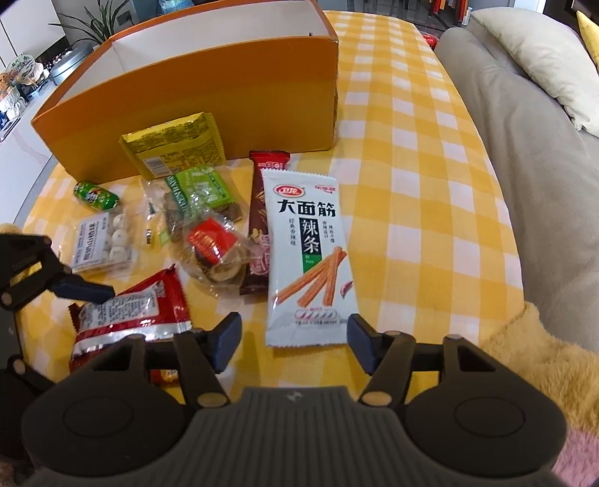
Q1. Which way, right or left in the camera's view, would the yellow packet at (169, 147) move if kicked on the side turned toward the white spicy-strip packet at (313, 301)?
A1. left

Q2. If the photo were flipped horizontally, which side would the yellow packet at (169, 147) be on, right or left?
A2. right

Q3. To set a sponge in the opposite half of the image from the red-and-white packet at (152, 308), should the robot put it in the left or right half?
A3. right

Q4. Scanning the image from left to right, is the red-and-white packet at (152, 308) passed before the white spicy-strip packet at (313, 301)?
A4. yes

